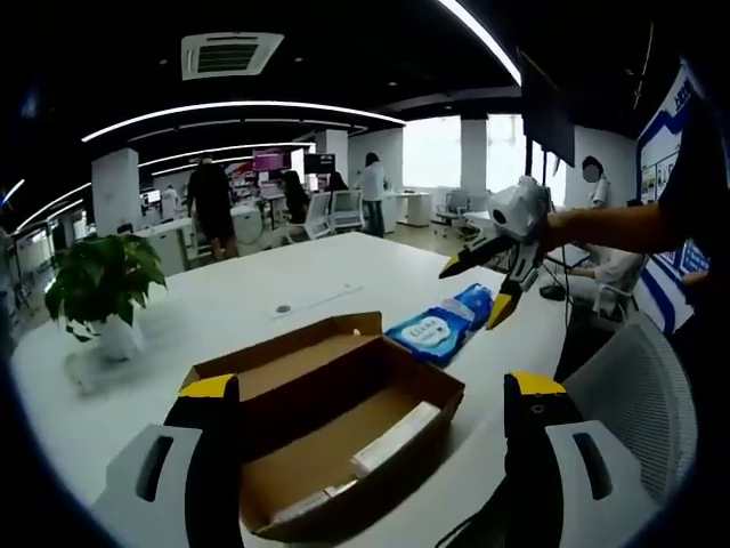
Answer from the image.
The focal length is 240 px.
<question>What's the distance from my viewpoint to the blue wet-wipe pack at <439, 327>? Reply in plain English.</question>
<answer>It's about 0.476m away.</answer>
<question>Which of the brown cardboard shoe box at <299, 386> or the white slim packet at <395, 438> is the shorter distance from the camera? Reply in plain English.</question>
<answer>The white slim packet is nearer the lens.</answer>
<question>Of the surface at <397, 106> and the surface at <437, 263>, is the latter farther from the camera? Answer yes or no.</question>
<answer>No.</answer>
